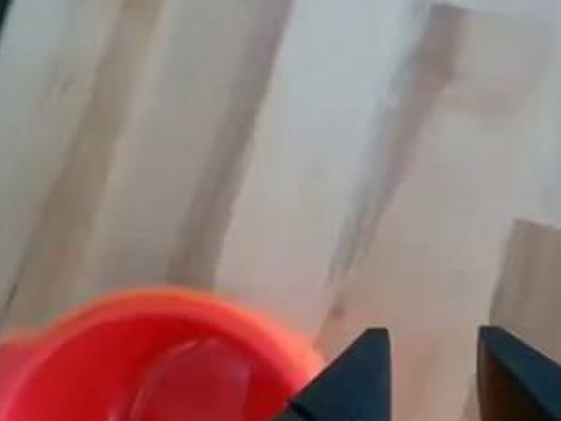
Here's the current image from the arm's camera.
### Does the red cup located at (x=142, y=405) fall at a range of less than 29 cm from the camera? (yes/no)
Yes

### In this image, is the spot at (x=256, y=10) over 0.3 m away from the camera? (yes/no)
No

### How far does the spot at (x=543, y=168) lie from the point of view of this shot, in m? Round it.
Close to 0.18 m.

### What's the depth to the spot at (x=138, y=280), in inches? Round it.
Roughly 8 in.

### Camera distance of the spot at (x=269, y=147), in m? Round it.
I'd estimate 0.20 m.

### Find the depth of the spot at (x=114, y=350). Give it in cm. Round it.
17 cm.

